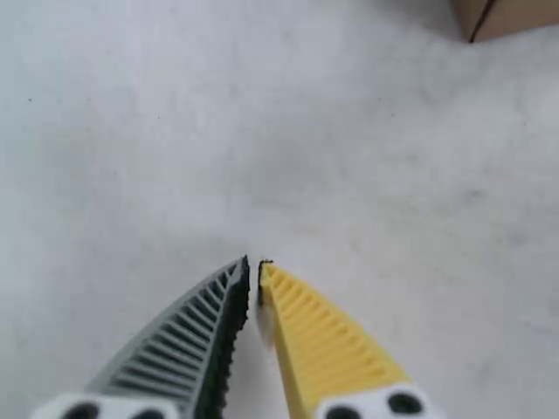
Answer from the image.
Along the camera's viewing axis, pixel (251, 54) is 0.161 m out.
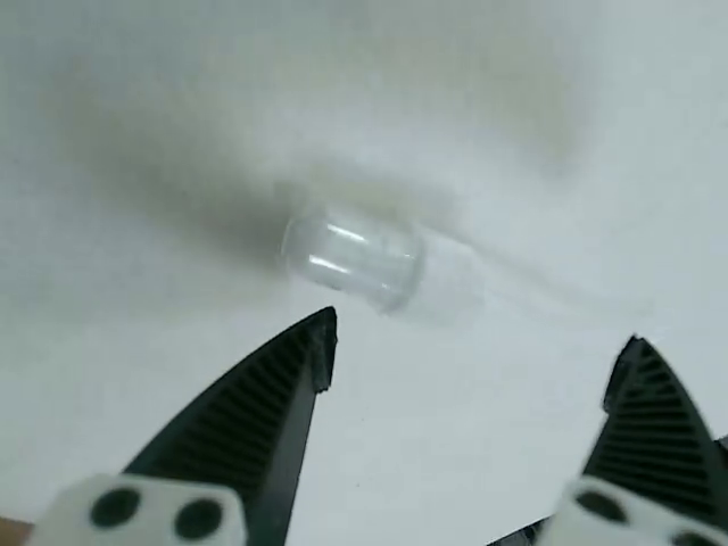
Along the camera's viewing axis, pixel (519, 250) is 0.154 m out.
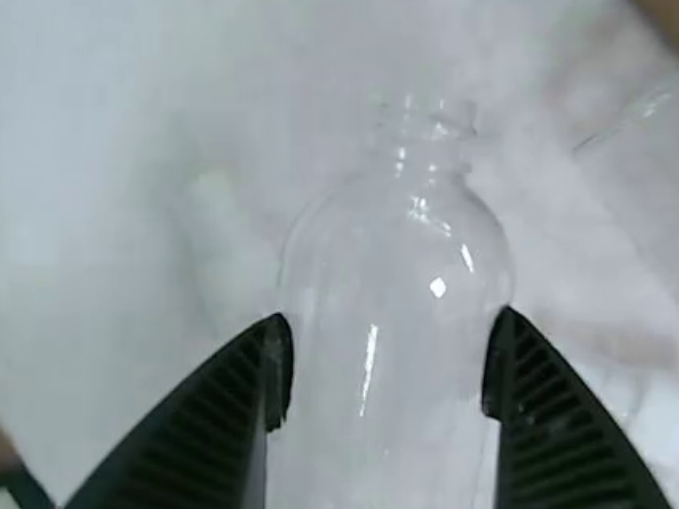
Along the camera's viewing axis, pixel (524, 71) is 0.199 m out.
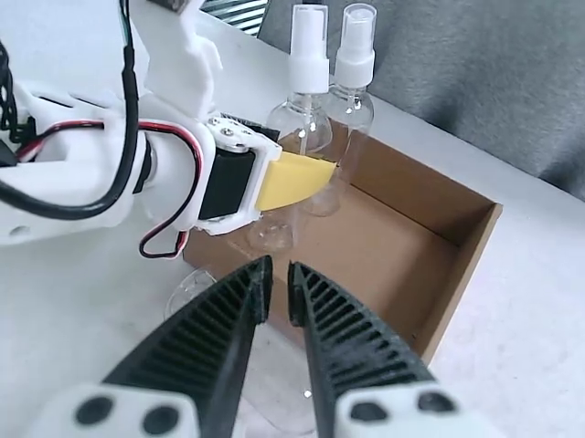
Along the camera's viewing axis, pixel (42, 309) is 0.235 m out.
